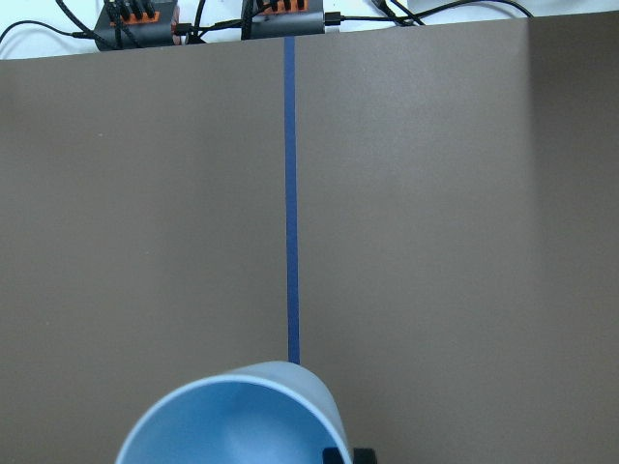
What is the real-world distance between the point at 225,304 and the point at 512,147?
0.949ft

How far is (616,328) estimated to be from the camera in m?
0.37

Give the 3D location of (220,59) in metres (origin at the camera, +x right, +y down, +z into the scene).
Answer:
(-0.085, -0.162, 0.423)

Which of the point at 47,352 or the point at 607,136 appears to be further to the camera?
the point at 47,352

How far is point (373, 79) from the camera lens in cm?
40.8

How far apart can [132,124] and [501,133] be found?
340 mm

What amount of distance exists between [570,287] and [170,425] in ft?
1.10

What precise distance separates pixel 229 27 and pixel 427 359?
412mm

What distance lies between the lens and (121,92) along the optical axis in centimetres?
42.9

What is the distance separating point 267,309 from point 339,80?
0.22 m

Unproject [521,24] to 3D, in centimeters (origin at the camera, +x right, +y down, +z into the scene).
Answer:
(19.0, -18.5, 39.9)

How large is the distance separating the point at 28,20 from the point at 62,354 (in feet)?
1.36

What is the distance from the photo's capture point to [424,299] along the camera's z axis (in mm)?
387

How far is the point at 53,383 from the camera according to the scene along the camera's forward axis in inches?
16.23

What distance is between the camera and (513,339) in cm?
37.8

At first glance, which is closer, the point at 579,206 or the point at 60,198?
the point at 579,206

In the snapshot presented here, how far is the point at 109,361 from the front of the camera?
0.41m

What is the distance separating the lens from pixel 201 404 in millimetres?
216

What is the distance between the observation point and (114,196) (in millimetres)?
421

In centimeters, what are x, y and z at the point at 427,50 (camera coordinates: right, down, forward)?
(10.7, -16.3, 40.5)
